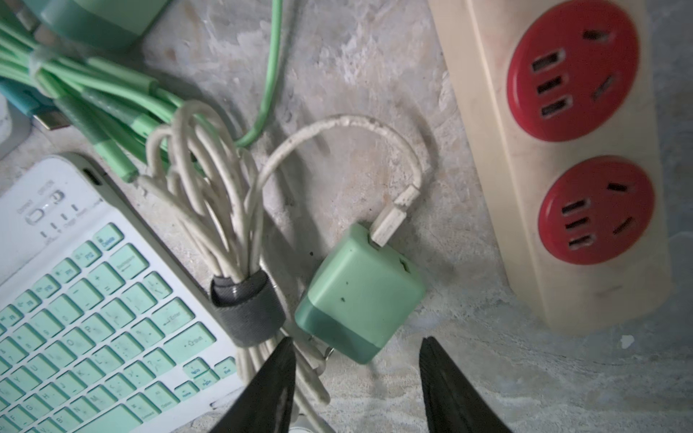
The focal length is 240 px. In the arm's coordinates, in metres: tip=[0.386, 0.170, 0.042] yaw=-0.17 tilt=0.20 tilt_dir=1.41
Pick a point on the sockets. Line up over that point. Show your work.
Sockets: pixel (574, 71)
Spot straight below the gripper: (354, 330)
Gap right in the picture ≈ 0.067 m
Gap up in the picture ≈ 0.094 m
Picture right, in the arm's axes = (cos(yaw), sin(yaw)) = (cos(-0.17), sin(-0.17)) = (0.986, -0.169)
Picture up, in the arm's axes = (-sin(yaw), cos(yaw)) = (0.169, 0.986)
Move = gap right · picture right + gap up · picture up = 0.067 · (0.986, -0.169) + 0.094 · (0.169, 0.986) = (0.082, 0.081) m
New position = tip + move = (0.386, 0.170) + (0.082, 0.081) = (0.468, 0.251) m
Distance to move = √(0.082² + 0.081²) = 0.115 m
Already lined up (within 0.02 m)? 0.115 ≥ 0.02, so no
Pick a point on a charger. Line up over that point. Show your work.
Charger: pixel (360, 292)
Spot straight below the gripper: (354, 330)
Gap right in the picture ≈ 0.002 m
Gap up in the picture ≈ 0.018 m
Picture right, in the arm's axes = (cos(yaw), sin(yaw)) = (cos(-0.17), sin(-0.17)) = (0.986, -0.169)
Picture up, in the arm's axes = (-sin(yaw), cos(yaw)) = (0.169, 0.986)
Move = gap right · picture right + gap up · picture up = 0.002 · (0.986, -0.169) + 0.018 · (0.169, 0.986) = (0.005, 0.017) m
New position = tip + move = (0.386, 0.170) + (0.005, 0.017) = (0.391, 0.187) m
Distance to move = √(0.005² + 0.017²) = 0.018 m
Already lined up (within 0.02 m)? 0.018 < 0.02, so yes
